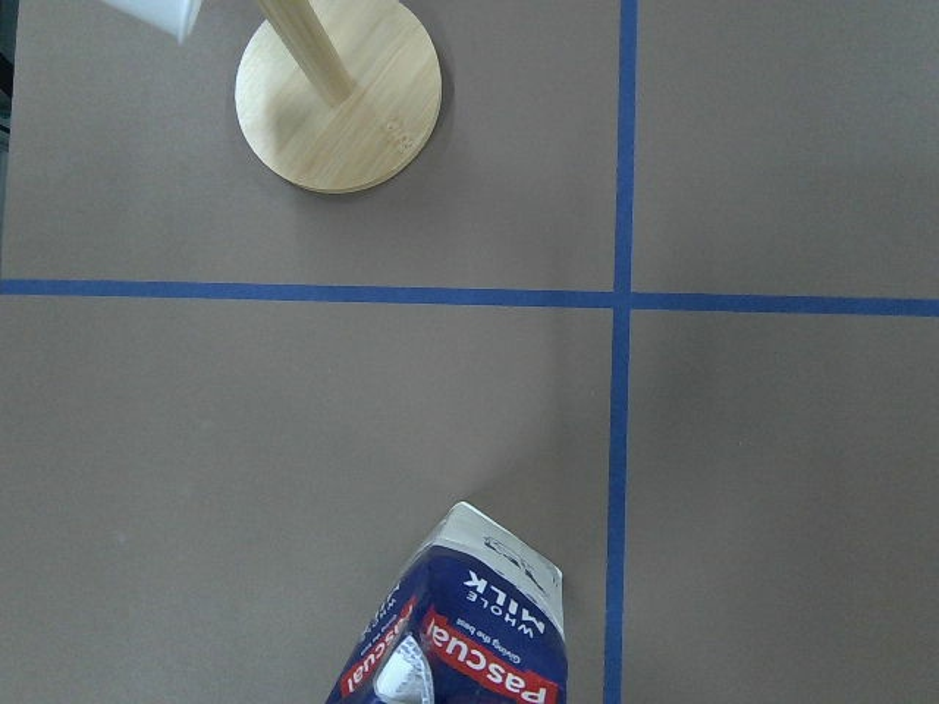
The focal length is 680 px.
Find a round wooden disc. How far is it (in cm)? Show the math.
Pixel: (346, 147)
Edge pixels: (235, 96), (440, 96)
Size in pixels = 440 − 235 = 205 px
Real size ≈ 12.6 cm
Distance from the camera = focal length × real size / size in pixels = 680 × 12.6 / 205 = 41.8 cm
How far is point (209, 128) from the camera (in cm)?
43.0
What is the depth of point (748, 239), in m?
0.40
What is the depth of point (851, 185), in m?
0.40
